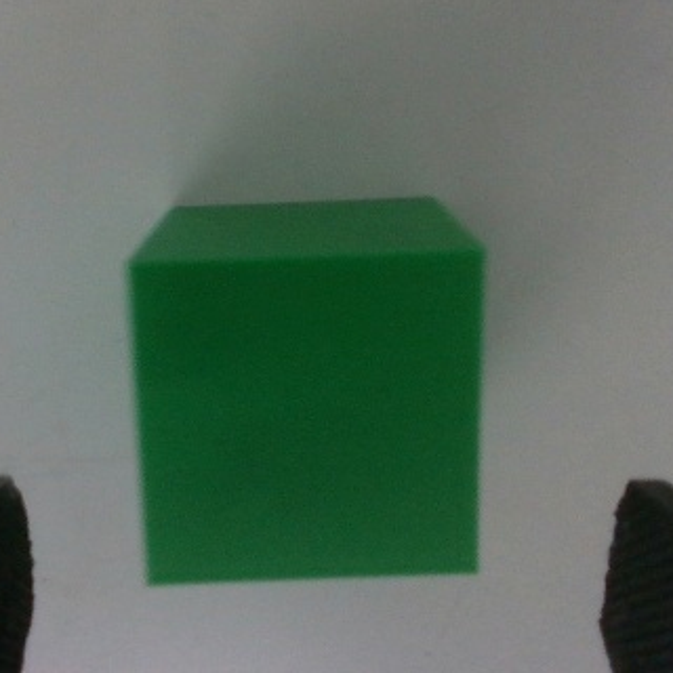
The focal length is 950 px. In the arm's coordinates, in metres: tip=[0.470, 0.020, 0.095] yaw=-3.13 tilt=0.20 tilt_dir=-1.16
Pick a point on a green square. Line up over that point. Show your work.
Green square: at (303, 301)
Spot straight below the gripper: (326, 475)
Gap right in the picture ~ -0.004 m
Gap up in the picture ~ 0.027 m
Picture right, in the arm's axes = (cos(yaw), sin(yaw)) = (cos(-3.13), sin(-3.13)) = (-1.000, -0.012)
Picture up, in the arm's axes = (-sin(yaw), cos(yaw)) = (0.012, -1.000)
Move = gap right * picture right + gap up * picture up = -0.004 * (-1.000, -0.012) + 0.027 * (0.012, -1.000) = (0.004, -0.027) m
Goal = tip + move = (0.470, 0.020) + (0.004, -0.027) = (0.474, -0.007) m
Length of the move = sqrt(0.004**2 + (-0.027)**2) = 0.027 m
Already lined up (within 0.02 m)? 0.027 >= 0.02, so no
